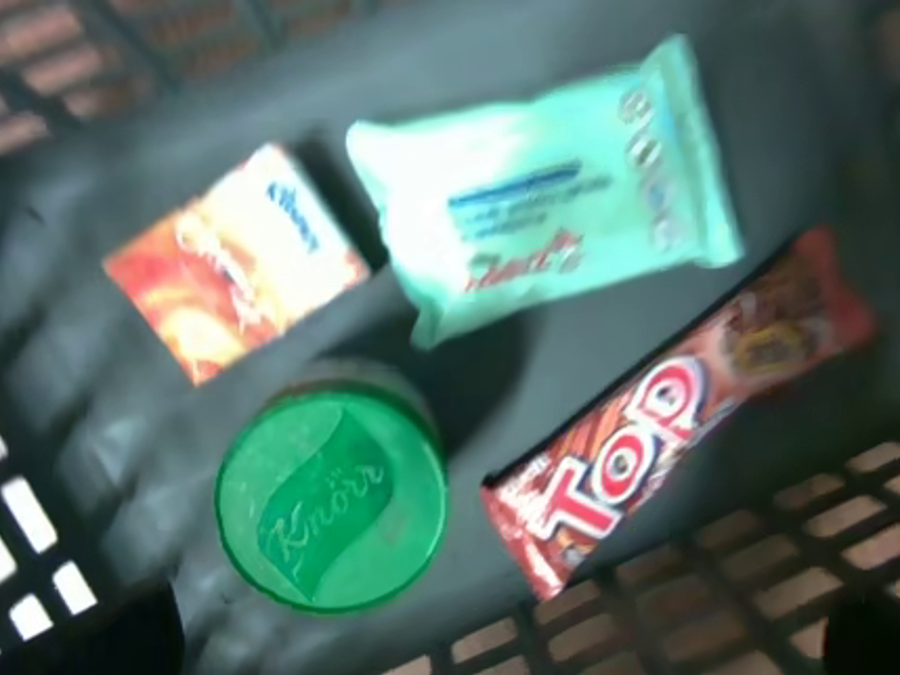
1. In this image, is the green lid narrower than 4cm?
no
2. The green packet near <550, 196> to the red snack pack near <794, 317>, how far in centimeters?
11.1cm
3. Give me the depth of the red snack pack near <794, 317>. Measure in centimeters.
27.3cm
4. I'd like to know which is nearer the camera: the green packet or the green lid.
the green lid
